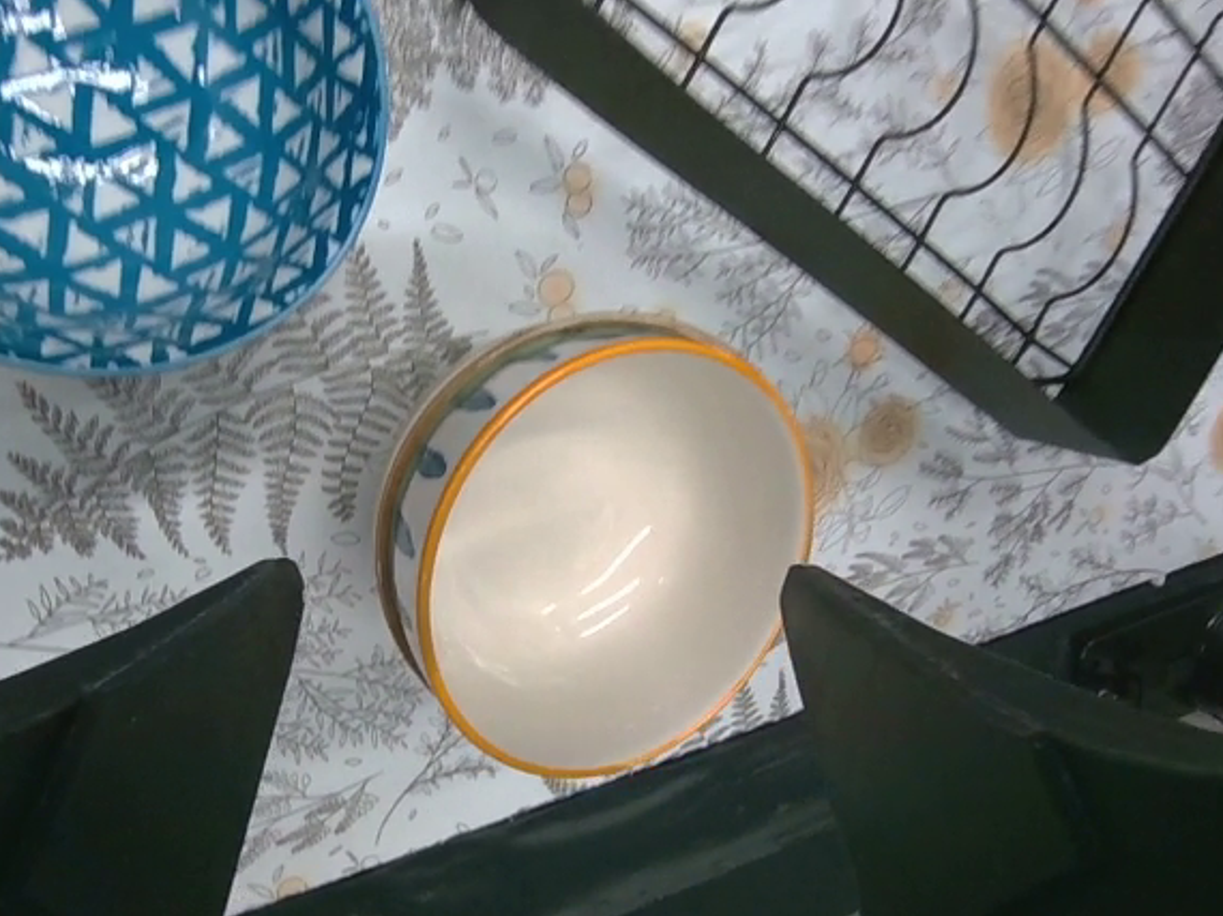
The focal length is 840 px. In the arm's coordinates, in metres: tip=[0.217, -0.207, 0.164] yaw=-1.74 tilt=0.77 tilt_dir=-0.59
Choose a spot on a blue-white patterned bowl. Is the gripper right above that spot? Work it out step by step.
Blue-white patterned bowl: at (131, 146)
Spot straight below the gripper: (386, 459)
Offset right in the picture ≈ -0.067 m
Offset up in the picture ≈ 0.088 m
Picture right, in the arm's axes = (cos(yaw), sin(yaw)) = (cos(-1.74), sin(-1.74)) = (-0.168, -0.986)
Picture up, in the arm's axes = (-sin(yaw), cos(yaw)) = (0.986, -0.168)
Move = offset right × picture right + offset up × picture up = -0.067 × (-0.168, -0.986) + 0.088 × (0.986, -0.168) = (0.098, 0.051) m
Target = tip + move = (0.217, -0.207) + (0.098, 0.051) = (0.315, -0.156) m
Distance to move = √(0.098² + 0.051²) = 0.110 m
Lined up (within 0.02 m)? 0.110 ≥ 0.02, so no
